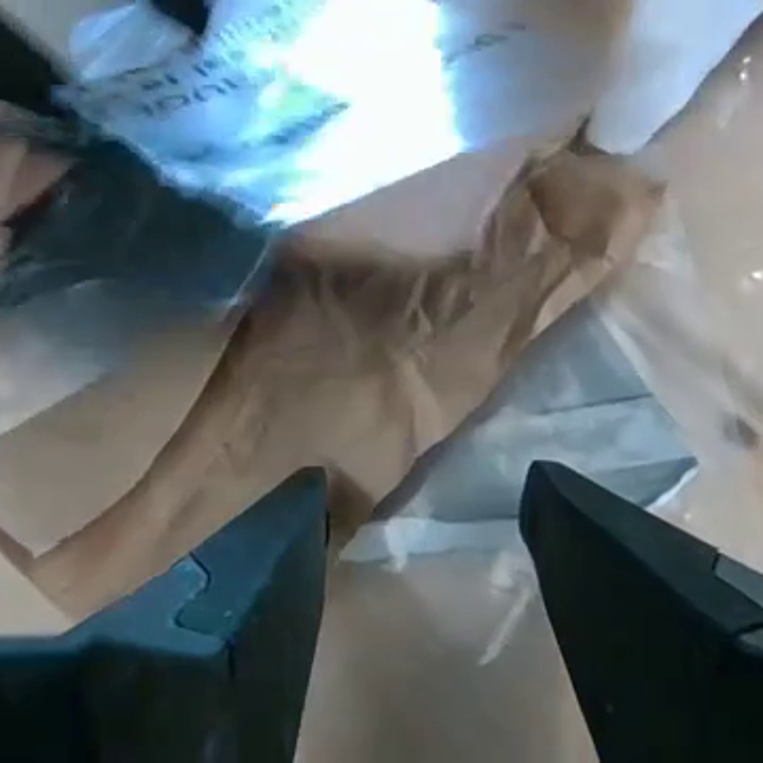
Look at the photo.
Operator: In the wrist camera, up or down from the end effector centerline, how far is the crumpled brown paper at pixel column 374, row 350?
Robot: up by 17 mm
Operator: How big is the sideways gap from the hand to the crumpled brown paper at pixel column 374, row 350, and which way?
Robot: left by 10 mm
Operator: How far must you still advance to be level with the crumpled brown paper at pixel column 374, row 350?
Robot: 24 mm
